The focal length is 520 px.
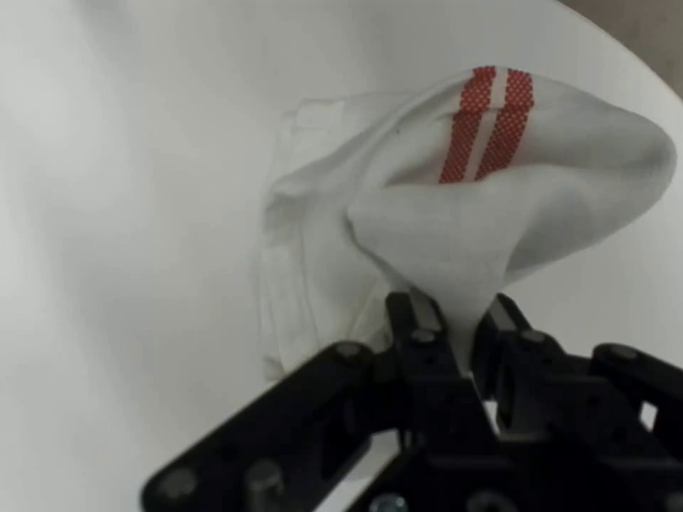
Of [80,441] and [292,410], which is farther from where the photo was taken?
[80,441]

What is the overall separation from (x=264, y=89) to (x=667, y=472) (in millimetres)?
213

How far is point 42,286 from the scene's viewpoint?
220 millimetres

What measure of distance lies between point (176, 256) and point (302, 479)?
6.27 inches

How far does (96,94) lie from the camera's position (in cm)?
21.6

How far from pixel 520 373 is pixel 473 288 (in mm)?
30

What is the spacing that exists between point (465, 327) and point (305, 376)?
6.0cm

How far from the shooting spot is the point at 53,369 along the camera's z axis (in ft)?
0.744

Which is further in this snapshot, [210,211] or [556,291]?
[556,291]

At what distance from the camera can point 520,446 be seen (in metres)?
0.095

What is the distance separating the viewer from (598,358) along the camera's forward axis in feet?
0.408

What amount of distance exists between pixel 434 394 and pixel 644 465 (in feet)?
0.116

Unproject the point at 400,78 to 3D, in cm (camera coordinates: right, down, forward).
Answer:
(3.0, -8.9, 26.3)

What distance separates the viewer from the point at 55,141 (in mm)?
214

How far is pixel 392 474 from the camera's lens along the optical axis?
3.50 inches

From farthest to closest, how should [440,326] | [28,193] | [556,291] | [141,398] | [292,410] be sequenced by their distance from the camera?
[556,291] → [141,398] → [28,193] → [440,326] → [292,410]

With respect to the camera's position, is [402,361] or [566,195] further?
[566,195]

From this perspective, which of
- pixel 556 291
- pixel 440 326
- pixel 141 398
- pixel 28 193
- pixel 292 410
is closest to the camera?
pixel 292 410

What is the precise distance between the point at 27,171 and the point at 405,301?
16.3 cm

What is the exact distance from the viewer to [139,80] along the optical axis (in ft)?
0.726

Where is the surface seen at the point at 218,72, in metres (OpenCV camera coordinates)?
(-0.054, -0.081, 0.232)

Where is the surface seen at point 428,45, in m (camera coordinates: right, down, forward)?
(0.044, -0.107, 0.266)

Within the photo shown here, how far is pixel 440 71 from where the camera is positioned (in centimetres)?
27.0
